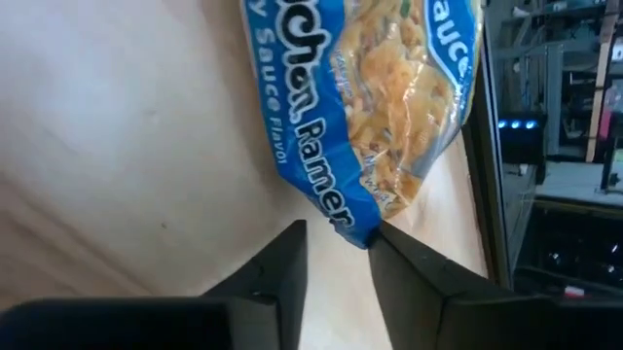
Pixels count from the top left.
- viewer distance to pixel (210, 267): 9.7 cm.
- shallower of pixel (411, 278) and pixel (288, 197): Pixel (411, 278).
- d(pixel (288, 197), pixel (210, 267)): 3.7 cm.
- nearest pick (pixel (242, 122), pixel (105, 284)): Pixel (105, 284).
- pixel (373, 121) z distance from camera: 8.6 cm.
